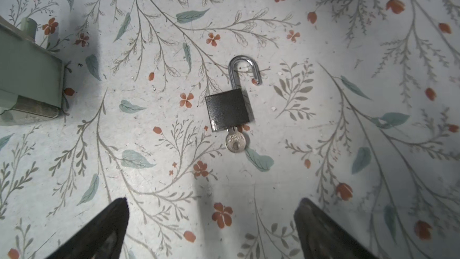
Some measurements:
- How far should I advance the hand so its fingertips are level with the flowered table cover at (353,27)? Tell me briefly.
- About 11.5 centimeters along the axis.
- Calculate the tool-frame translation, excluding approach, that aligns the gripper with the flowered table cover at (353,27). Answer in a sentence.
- Go 13.2 centimeters to the right and 7.5 centimeters up.
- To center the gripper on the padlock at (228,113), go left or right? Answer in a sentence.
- For the padlock at (228,113), it's right.
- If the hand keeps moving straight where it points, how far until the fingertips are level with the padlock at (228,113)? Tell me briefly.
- 6.5 centimeters or so.
